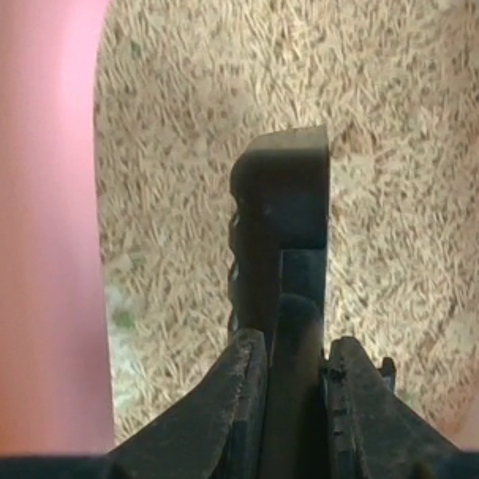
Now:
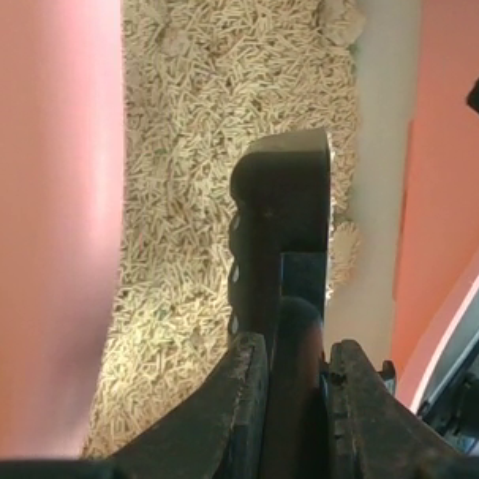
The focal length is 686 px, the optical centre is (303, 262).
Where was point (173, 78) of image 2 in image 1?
hidden
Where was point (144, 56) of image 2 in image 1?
hidden
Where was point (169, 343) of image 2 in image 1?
hidden
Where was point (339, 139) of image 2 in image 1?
out of view
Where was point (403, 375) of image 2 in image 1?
out of view
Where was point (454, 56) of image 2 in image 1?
out of view
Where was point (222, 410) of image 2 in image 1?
on the gripper
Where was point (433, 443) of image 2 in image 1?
on the gripper
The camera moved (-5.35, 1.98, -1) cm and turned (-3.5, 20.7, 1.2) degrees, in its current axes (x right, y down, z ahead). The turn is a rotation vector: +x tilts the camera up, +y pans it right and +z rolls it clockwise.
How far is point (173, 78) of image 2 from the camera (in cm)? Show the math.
Match in image 1: hidden, so can't triangulate
Depth by eye ≈ 30.4 cm
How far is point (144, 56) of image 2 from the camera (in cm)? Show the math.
Match in image 1: hidden, so can't triangulate
Depth by eye ≈ 29.0 cm
